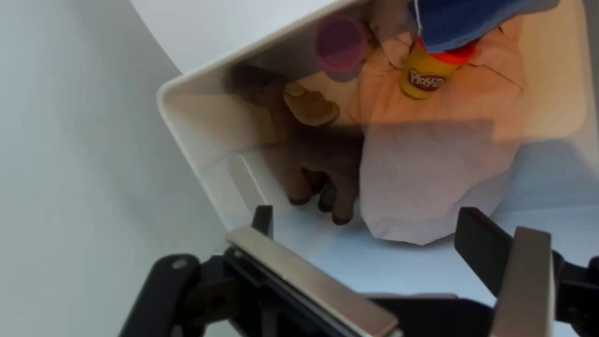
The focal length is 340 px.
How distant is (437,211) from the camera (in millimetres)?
355

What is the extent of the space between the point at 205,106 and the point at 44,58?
396mm

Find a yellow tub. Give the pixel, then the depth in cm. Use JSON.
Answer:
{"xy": [423, 79], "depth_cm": 30.8}

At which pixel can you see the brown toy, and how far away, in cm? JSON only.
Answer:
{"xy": [327, 152], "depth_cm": 39.5}

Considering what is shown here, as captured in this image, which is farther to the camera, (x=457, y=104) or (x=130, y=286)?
(x=130, y=286)

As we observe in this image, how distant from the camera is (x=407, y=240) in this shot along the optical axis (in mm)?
403

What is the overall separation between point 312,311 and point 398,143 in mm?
295

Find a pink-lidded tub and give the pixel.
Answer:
(341, 44)

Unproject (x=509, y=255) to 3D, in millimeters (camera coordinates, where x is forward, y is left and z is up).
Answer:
(106, -64, -26)

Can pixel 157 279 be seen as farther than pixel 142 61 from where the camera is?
No

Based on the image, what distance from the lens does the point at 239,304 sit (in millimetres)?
113

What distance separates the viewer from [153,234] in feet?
2.16

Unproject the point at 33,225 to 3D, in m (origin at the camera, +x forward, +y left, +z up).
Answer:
(0.510, 0.396, -0.082)

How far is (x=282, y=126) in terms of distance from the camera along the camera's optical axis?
39.2 cm

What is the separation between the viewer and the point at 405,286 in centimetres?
37.8

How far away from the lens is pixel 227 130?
1.253 feet

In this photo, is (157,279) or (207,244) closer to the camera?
(157,279)

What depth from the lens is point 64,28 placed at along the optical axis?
23.19 inches

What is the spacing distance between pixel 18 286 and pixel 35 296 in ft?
0.09

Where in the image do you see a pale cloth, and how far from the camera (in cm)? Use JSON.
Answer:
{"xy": [421, 182], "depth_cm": 34.9}

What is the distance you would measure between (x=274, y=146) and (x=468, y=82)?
0.759 ft
